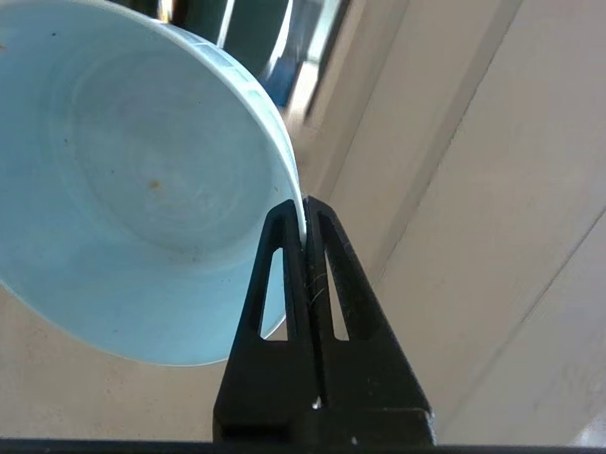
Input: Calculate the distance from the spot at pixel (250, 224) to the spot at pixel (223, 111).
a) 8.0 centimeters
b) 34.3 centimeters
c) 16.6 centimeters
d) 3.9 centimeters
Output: d
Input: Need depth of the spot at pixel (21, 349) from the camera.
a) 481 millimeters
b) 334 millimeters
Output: a
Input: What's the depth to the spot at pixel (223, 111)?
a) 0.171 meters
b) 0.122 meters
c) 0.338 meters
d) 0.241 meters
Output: b
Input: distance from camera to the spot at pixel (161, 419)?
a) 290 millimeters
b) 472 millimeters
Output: b
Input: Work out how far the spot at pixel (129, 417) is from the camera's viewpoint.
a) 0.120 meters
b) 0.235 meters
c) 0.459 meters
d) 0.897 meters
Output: c
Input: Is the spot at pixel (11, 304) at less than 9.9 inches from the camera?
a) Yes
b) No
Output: b
